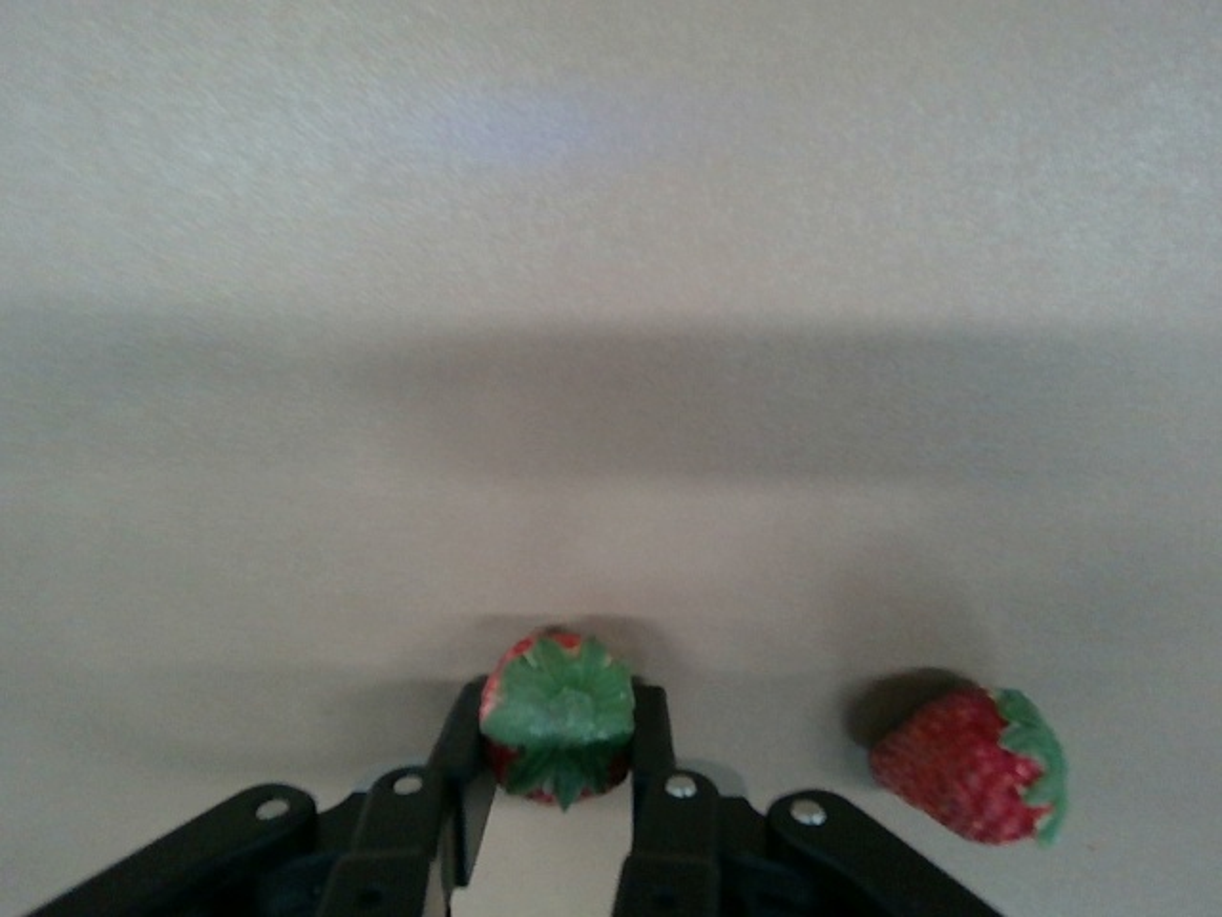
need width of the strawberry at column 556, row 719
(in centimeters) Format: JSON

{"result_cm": 2.8}

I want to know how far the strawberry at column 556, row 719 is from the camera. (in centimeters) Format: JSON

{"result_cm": 13.4}

